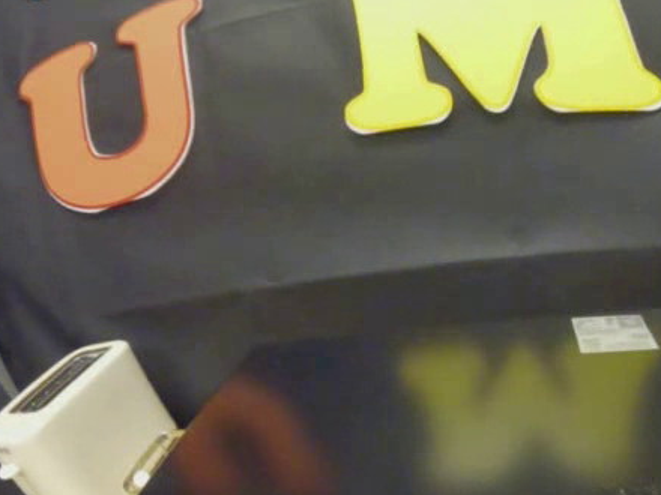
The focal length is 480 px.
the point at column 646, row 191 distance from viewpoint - 16.7 inches
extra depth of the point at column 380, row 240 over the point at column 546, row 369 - 11.2 inches
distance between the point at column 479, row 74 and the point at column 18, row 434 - 24.2 inches
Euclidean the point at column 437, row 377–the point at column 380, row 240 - 11.0 inches
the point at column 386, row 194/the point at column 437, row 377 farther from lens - The point at column 386, row 194
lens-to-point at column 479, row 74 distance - 18.0 inches
